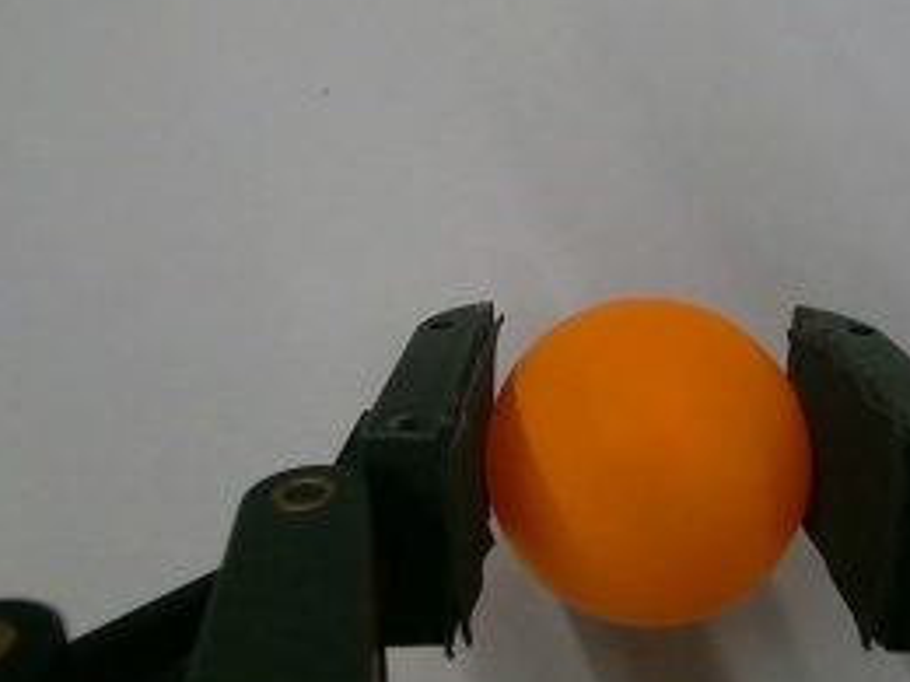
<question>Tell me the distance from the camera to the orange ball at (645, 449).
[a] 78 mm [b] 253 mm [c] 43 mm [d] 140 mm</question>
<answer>[a] 78 mm</answer>
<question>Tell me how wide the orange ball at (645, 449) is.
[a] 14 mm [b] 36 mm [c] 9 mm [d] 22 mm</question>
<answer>[b] 36 mm</answer>
